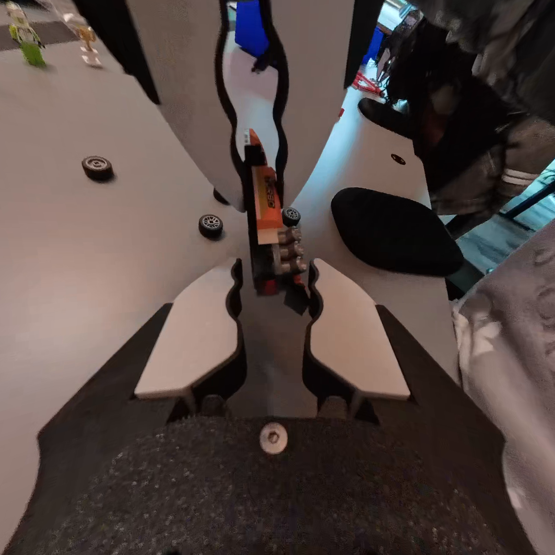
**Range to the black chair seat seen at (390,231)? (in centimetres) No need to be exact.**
28 centimetres

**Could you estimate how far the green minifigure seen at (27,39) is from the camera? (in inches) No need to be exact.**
10 inches

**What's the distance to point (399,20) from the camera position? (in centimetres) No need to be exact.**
162 centimetres

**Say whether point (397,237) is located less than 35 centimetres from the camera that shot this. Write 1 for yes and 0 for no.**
1

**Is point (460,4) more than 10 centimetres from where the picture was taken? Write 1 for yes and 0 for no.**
1

